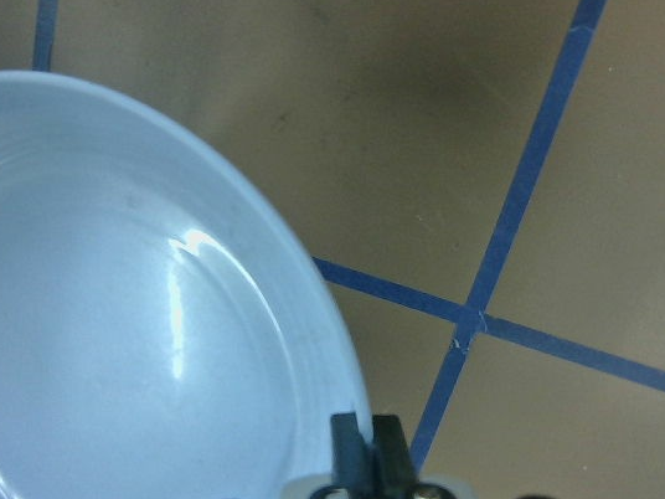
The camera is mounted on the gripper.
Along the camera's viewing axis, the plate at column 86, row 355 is 7 inches out.
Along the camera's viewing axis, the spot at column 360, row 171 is 11 inches out.
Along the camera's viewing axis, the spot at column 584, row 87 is 10 inches out.
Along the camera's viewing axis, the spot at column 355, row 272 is 11 inches out.
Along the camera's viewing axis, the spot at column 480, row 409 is 11 inches out.
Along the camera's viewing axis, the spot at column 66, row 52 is 11 inches out.
